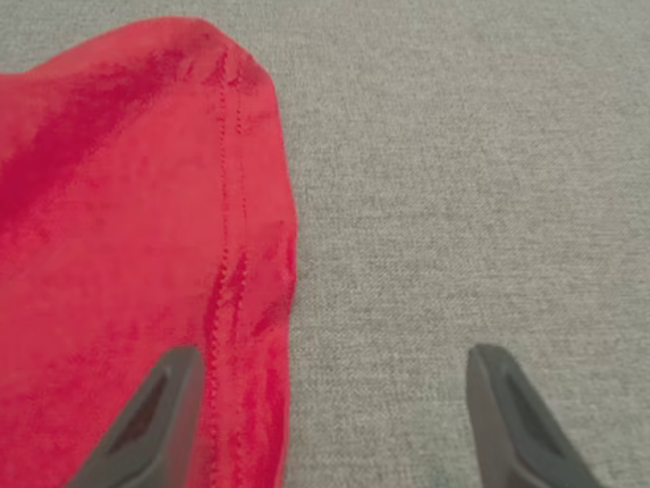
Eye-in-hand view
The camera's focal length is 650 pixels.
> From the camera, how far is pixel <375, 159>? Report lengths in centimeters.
Estimated at 18.6 centimeters.
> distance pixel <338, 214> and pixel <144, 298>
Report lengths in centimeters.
~5.4 centimeters
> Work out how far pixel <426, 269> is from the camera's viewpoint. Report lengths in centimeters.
Around 15.6 centimeters.
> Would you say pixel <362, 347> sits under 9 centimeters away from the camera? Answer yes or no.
No.
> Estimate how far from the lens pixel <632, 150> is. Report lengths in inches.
Roughly 7.9 inches.
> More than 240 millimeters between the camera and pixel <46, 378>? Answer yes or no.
No.
